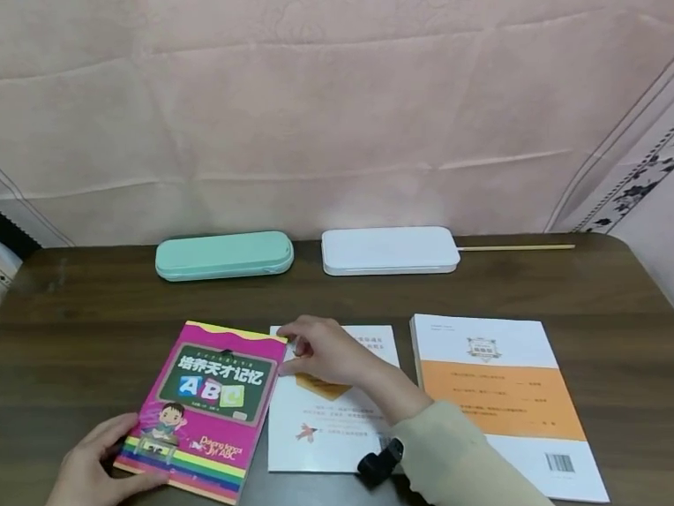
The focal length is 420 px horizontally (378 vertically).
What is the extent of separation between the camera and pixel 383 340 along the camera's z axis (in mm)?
591

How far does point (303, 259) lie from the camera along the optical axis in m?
0.700

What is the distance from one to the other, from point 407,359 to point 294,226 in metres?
0.283

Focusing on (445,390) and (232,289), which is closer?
(445,390)

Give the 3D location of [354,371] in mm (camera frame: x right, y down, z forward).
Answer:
(18, 144, 466)

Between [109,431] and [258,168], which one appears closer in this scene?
[109,431]

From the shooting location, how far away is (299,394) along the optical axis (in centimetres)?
52.4

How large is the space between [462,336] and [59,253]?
678 millimetres

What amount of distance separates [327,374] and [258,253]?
24.0cm

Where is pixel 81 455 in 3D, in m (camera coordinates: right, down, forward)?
(-0.265, 0.235, 0.388)

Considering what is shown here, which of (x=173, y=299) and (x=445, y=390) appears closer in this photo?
(x=445, y=390)

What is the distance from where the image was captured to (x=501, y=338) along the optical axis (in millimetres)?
603

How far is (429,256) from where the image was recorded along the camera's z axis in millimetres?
685

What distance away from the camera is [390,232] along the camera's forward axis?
0.707m

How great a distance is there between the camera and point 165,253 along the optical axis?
0.630 meters

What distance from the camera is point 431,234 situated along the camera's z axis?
0.708 m

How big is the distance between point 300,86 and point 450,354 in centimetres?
40.9

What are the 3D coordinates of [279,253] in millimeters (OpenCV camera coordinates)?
(-88, 1, 641)

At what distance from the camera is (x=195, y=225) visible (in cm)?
66.1

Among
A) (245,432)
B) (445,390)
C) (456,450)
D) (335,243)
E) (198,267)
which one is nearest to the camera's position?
(456,450)

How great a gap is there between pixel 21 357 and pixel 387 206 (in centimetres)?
59.3

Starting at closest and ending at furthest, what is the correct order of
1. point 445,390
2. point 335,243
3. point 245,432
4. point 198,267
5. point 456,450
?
point 456,450 < point 245,432 < point 445,390 < point 198,267 < point 335,243

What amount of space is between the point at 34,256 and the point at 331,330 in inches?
22.14
